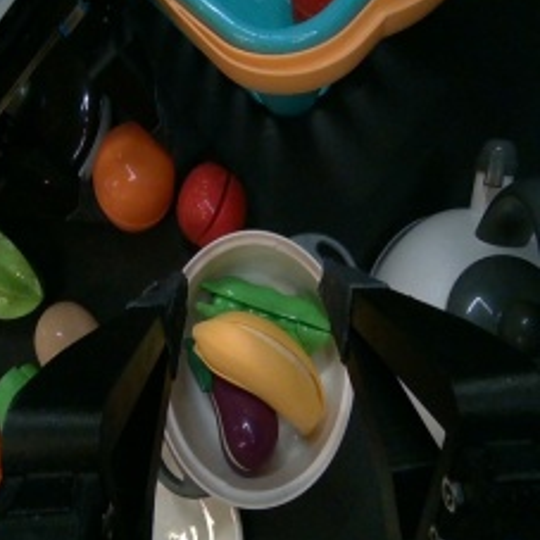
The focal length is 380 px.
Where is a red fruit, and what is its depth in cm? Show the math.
Location: (210, 205)
Edges: (178, 215), (241, 187)
Size in the image = sqrt((241 - 178)**2 + (215 - 187)**2) = 69 px
Physical size ~ 4.8 cm
Depth = focal length * physical size / size in the image = 380 * 4.8 / 69 = 26.4 cm
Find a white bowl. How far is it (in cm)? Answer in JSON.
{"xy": [255, 255], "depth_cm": 24.6}
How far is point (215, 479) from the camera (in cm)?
21.8
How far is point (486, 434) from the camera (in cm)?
7.0
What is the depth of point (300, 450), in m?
0.233
